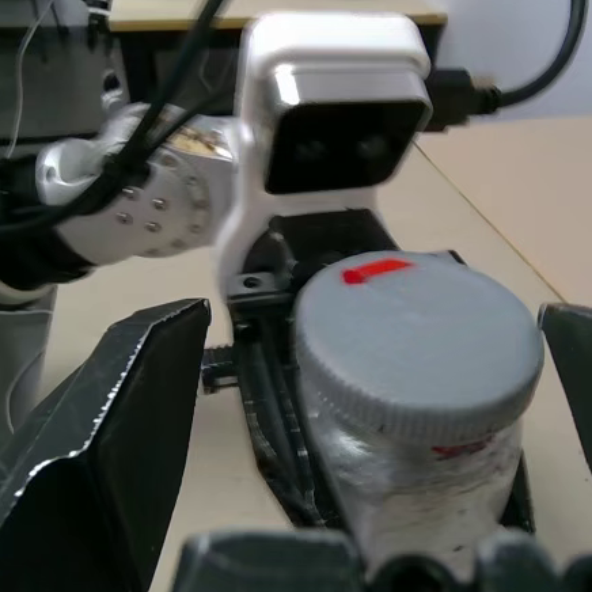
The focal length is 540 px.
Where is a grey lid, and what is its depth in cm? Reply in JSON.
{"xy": [425, 353], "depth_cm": 8.9}
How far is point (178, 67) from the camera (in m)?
0.15
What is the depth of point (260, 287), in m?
0.16
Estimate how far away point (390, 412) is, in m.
0.08
